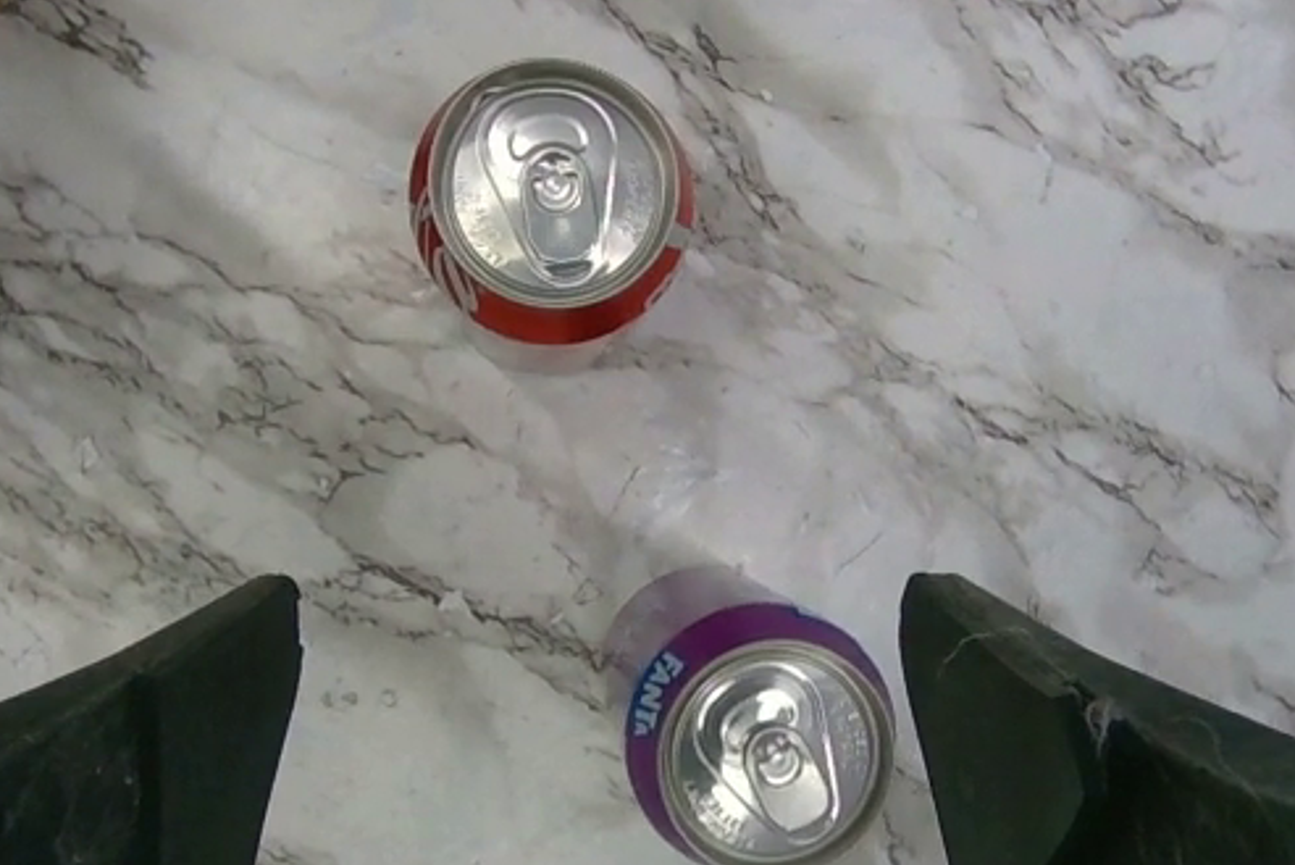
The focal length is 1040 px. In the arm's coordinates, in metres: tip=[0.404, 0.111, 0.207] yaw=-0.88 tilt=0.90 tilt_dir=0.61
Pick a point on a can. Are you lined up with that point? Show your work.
Can: pixel (757, 708)
Spot straight below the gripper: (555, 532)
Offset right in the image ≈ 0.041 m
Offset up in the image ≈ -0.034 m
Image right, in the arm's axes = (cos(yaw), sin(yaw)) = (cos(-0.88), sin(-0.88)) = (0.637, -0.771)
Image up, in the arm's axes = (-sin(yaw), cos(yaw)) = (0.771, 0.637)
Move = offset right × image right + offset up × image up = 0.041 × (0.637, -0.771) + (-0.034) × (0.771, 0.637) = (0.000, -0.053) m
Goal = tip + move = (0.404, 0.111) + (0.000, -0.053) = (0.404, 0.058) m
Distance to move = √(0.000² + (-0.053)²) = 0.053 m
Lined up (within 0.02 m)? 0.053 ≥ 0.02, so no
